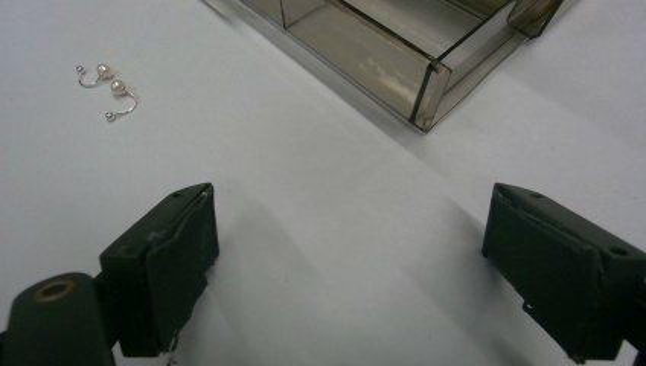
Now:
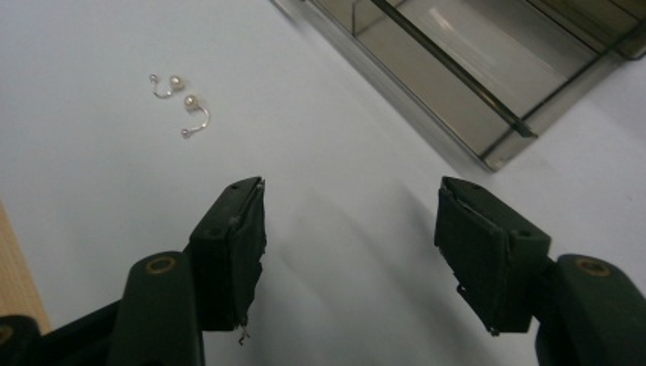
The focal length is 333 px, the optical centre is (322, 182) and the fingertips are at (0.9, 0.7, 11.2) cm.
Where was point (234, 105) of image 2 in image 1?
[164, 89]
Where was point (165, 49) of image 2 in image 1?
[95, 44]
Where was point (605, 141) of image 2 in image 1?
[524, 102]
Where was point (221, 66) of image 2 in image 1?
[153, 57]
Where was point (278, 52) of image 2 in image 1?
[211, 44]
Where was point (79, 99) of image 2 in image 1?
out of view
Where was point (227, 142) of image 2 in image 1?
[155, 123]
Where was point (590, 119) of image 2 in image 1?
[508, 86]
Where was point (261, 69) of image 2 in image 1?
[194, 58]
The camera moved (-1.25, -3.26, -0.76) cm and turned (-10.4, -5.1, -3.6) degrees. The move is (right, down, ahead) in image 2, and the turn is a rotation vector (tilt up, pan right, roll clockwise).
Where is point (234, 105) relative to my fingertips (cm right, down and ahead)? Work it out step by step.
In image 1: (164, 89)
Lens distortion: small
Without the rotation = (164, 89) rotated by (10.4, 5.1, 3.6) degrees = (197, 15)
Shift in y = 15 - 105 = -90 px
Pixels from centre = 15 - 182 = -167 px
Depth = (focal length · move down - pixels from centre · move ahead) / shift = (333 · (-3.26) - (-167) · (-0.76)) / (-90) = (-1085.58 - 126.92) / (-90) = -1212.5 / (-90) = 13.5 cm
Right of the camera = (x - centre x) · depth / focal length = (234 - 322) · 13.5 / 333 = -3.6 cm
Down from the camera = (y - centre y) · depth / focal length = (105 - 182) · 13.5 / 333 = -3.1 cm
From the fingertips = (right, down, depth) - fingertips = (-3.6, -3.1, 13.5) - (0.9, 0.7, 11.2) = (-4.5, -3.8, 2.3) cm
Would closing now pinch that exact spot? no
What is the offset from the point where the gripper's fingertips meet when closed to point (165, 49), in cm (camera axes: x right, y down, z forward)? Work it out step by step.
In image 1: (95, 44)
Lens distortion: small
Without the rotation = (95, 44) rotated by (10.4, 5.1, 3.6) degrees = (127, -37)
Shift in y = -37 - 49 = -86 px
Pixels from centre = -37 - 182 = -219 px
Depth = (focal length · move down - pixels from centre · move ahead) / shift = (333 · (-3.26) - (-219) · (-0.76)) / (-86) = (-1085.58 - 166.44) / (-86) = -1252.02 / (-86) = 14.6 cm
Right of the camera = (x - centre x) · depth / focal length = (165 - 322) · 14.6 / 333 = -6.9 cm
Down from the camera = (y - centre y) · depth / focal length = (49 - 182) · 14.6 / 333 = -5.8 cm
From the fingertips = (right, down, depth) - fingertips = (-6.9, -5.8, 14.6) - (0.9, 0.7, 11.2) = (-7.8, -6.5, 3.4) cm
Would closing now pinch that exact spot? no
